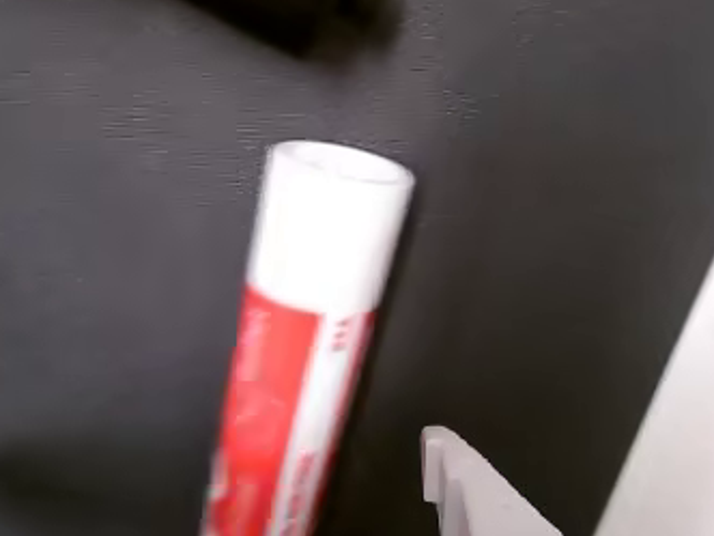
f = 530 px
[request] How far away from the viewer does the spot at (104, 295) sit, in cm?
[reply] It's 8.4 centimetres away.
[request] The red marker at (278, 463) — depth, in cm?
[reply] The depth is 8.3 centimetres.
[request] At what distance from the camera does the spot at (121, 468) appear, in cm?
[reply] 9.6 centimetres from the camera.
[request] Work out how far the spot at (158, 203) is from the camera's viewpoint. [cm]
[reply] That's 8.1 centimetres.
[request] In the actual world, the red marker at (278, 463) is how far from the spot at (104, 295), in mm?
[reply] roughly 39 millimetres
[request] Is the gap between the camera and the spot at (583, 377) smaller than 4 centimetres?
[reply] No
